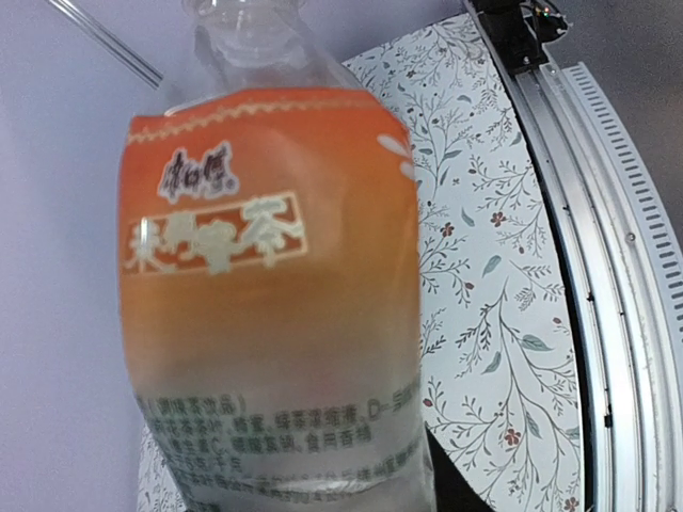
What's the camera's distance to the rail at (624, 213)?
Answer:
Looks like 30.4 cm.
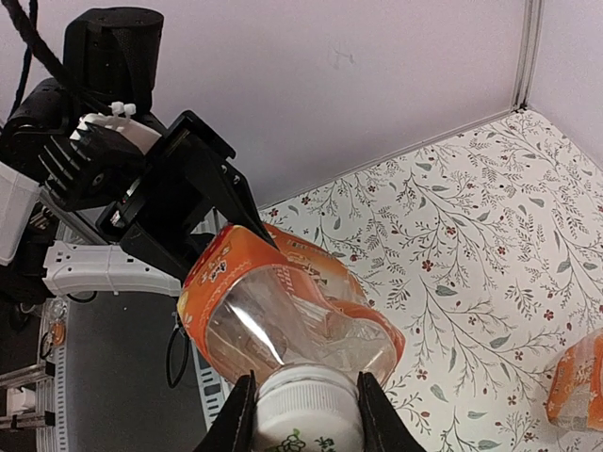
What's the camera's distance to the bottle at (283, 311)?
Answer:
Looks like 10.7 cm.
